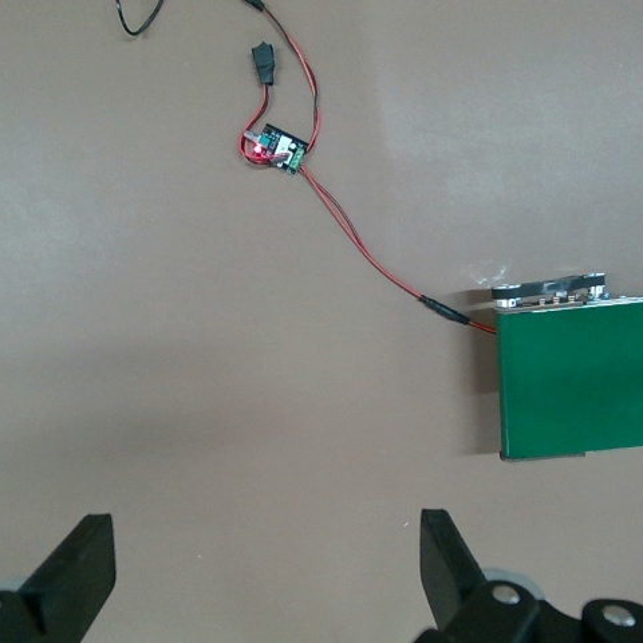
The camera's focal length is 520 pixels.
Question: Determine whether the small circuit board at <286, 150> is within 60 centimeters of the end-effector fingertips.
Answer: Yes

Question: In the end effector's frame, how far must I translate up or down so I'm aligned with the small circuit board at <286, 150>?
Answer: 21.1 centimeters up

